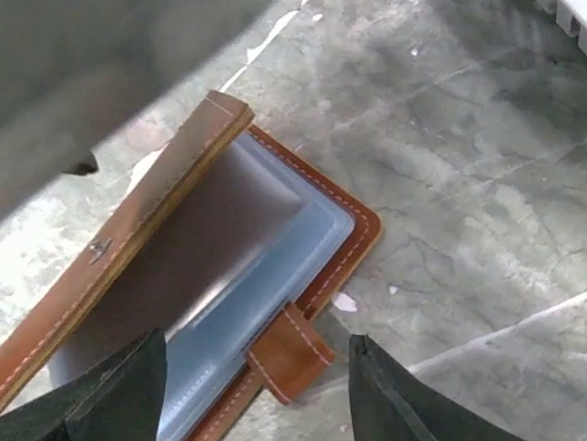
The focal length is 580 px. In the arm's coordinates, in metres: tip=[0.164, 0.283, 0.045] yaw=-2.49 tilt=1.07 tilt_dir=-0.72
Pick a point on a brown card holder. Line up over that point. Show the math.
Brown card holder: at (290, 356)
Going straight down, the gripper lands at: (285, 343)
Gap right in the picture ≈ 0.001 m
Gap up in the picture ≈ -0.003 m
Picture right, in the arm's axes = (cos(yaw), sin(yaw)) = (cos(-2.49), sin(-2.49)) = (-0.795, -0.606)
Picture up, in the arm's axes = (-sin(yaw), cos(yaw)) = (0.606, -0.795)
Move = gap right · picture right + gap up · picture up = 0.001 · (-0.795, -0.606) + (-0.003) · (0.606, -0.795) = (-0.003, 0.002) m
New position = tip + move = (0.164, 0.283) + (-0.003, 0.002) = (0.161, 0.285) m
Length of the move = √((-0.003)² + 0.002²) = 0.004 m
Lined up before the move (within 0.02 m)? 0.004 < 0.02, so yes
